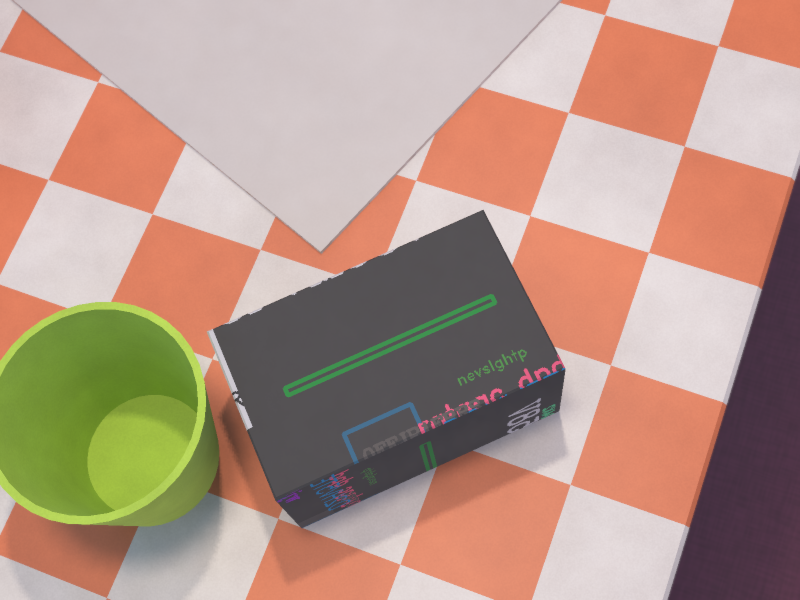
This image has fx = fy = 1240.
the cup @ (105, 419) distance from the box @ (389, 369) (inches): 5.6
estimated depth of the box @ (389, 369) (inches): 18.5
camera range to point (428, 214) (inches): 22.0
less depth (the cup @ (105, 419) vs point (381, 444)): point (381, 444)
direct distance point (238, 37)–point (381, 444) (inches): 9.3
